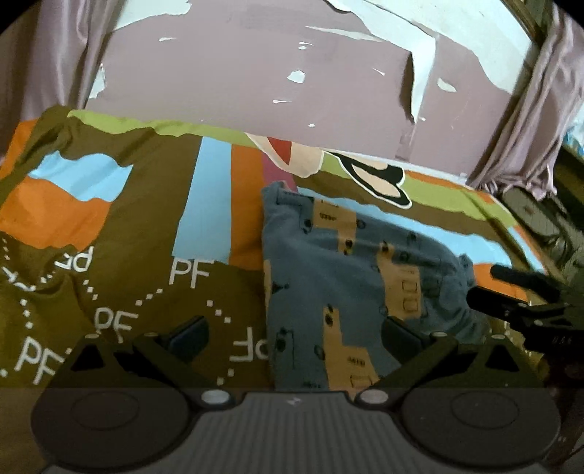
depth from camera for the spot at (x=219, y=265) Roughly 202 millimeters from the viewpoint.
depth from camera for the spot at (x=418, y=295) Roughly 211 millimeters from the viewpoint.
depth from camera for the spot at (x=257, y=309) Roughly 187 millimeters from the viewpoint.
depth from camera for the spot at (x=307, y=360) Roughly 153 millimeters from the viewpoint.
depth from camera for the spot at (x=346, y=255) Roughly 221 millimeters from the viewpoint.
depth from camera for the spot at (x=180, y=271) Roughly 186 millimeters from the viewpoint.
